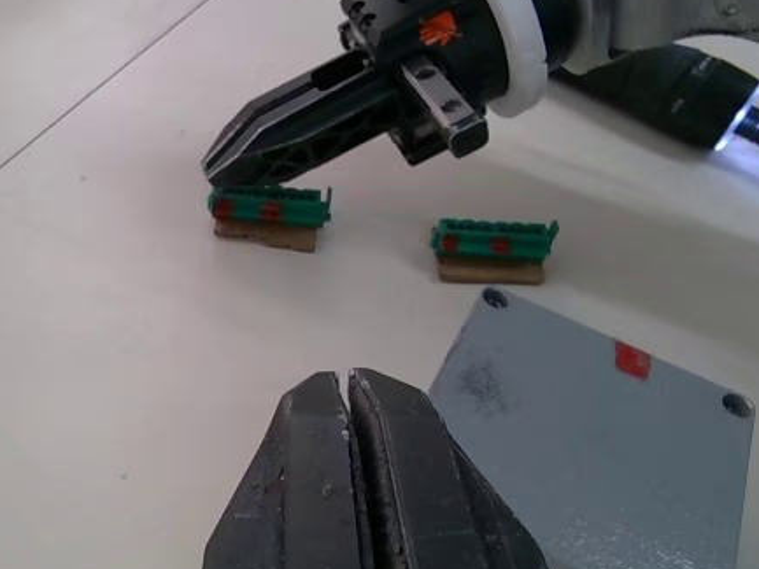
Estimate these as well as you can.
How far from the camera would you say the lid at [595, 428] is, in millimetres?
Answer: Approx. 171 millimetres
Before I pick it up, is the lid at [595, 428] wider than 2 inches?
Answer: Yes
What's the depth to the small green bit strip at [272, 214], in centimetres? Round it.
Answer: Approx. 27 centimetres
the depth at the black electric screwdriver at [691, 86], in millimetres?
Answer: Approx. 325 millimetres
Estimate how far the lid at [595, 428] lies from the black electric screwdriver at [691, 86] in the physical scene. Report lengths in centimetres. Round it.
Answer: Approx. 24 centimetres
